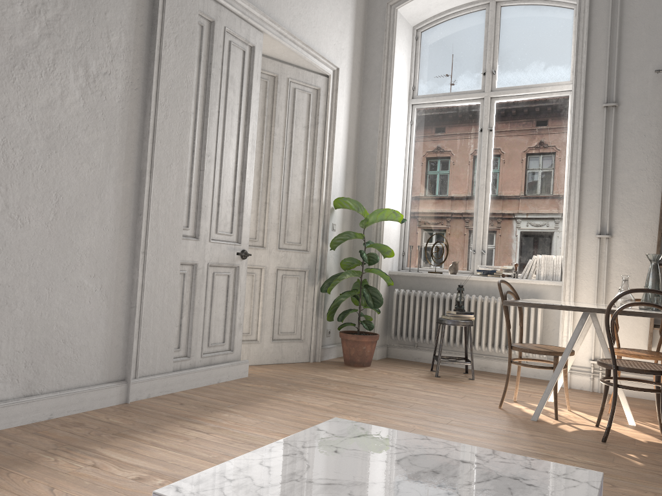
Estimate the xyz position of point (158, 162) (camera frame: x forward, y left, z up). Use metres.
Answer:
(3.75, 1.13, 0.59)

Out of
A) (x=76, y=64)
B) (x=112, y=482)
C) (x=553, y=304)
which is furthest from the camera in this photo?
(x=553, y=304)

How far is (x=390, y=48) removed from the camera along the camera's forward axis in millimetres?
6130

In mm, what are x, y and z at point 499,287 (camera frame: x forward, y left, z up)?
(4168, -1225, -253)

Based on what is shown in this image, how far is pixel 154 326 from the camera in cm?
377

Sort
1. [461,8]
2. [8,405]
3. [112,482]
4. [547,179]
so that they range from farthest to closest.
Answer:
[461,8]
[547,179]
[8,405]
[112,482]

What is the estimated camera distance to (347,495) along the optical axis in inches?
51.7

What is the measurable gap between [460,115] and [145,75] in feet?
12.1

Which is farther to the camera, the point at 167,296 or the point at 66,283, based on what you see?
the point at 167,296

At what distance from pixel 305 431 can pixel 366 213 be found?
3.98m

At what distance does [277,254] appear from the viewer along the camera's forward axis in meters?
5.32

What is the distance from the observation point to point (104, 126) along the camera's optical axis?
3367mm

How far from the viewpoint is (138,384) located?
364 cm

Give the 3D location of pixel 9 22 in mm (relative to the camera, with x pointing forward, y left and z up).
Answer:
(2849, 1598, 1144)

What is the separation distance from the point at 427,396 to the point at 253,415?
4.92ft

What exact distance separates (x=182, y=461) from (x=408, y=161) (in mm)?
4637

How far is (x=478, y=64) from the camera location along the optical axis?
20.3 ft

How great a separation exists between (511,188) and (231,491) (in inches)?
206

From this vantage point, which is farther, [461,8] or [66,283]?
[461,8]

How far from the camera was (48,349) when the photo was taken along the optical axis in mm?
3109

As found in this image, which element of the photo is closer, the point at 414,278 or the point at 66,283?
the point at 66,283

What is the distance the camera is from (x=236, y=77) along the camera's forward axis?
4.47 metres

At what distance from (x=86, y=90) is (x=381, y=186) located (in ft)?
11.3
